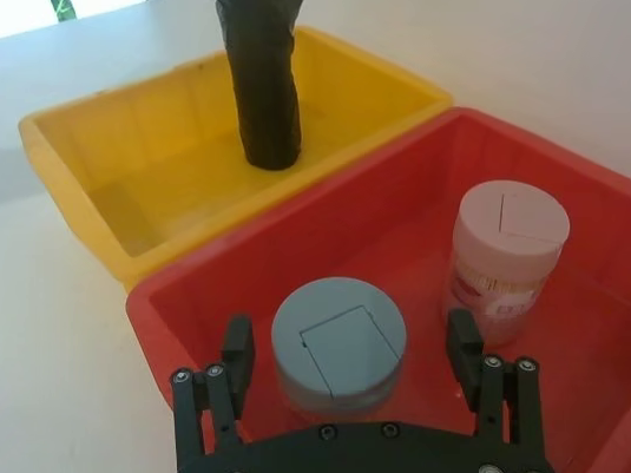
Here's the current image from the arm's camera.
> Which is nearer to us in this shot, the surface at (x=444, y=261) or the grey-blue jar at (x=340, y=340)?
The grey-blue jar at (x=340, y=340).
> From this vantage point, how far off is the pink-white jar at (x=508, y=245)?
20.2 centimeters.
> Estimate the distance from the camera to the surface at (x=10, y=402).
24.7 centimeters.
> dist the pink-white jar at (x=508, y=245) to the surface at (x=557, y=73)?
18.6 centimeters.
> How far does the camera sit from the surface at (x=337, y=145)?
39.0 centimeters.
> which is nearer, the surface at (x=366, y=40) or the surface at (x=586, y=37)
The surface at (x=586, y=37).
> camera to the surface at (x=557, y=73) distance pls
31.7 centimeters.
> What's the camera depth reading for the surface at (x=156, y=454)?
22.5 centimeters.
